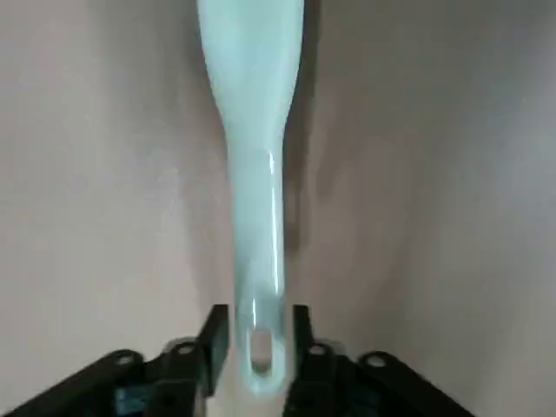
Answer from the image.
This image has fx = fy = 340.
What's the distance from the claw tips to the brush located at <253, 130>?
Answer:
8.6 centimetres
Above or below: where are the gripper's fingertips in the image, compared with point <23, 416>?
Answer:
above
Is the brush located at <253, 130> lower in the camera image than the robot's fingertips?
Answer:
no
